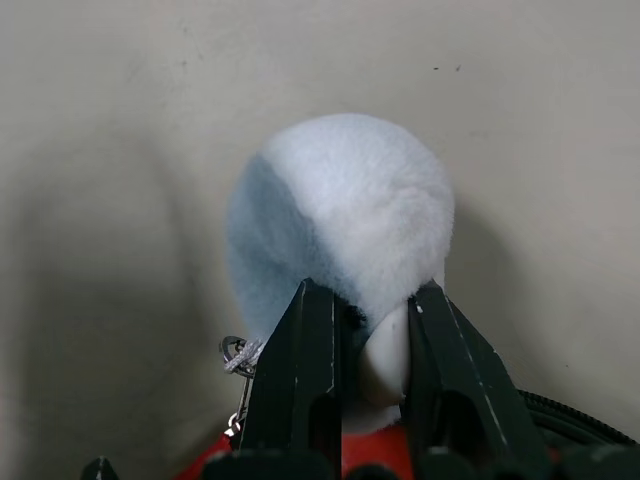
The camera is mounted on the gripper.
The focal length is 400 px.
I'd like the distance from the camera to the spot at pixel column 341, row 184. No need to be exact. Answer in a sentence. The spot at pixel column 341, row 184 has a depth from the camera of 79 millimeters.
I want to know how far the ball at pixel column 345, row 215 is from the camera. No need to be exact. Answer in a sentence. The range from the camera to the ball at pixel column 345, row 215 is 77 millimeters.
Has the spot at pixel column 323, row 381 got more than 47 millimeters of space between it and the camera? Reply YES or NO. YES
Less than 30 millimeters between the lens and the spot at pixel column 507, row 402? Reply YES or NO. NO
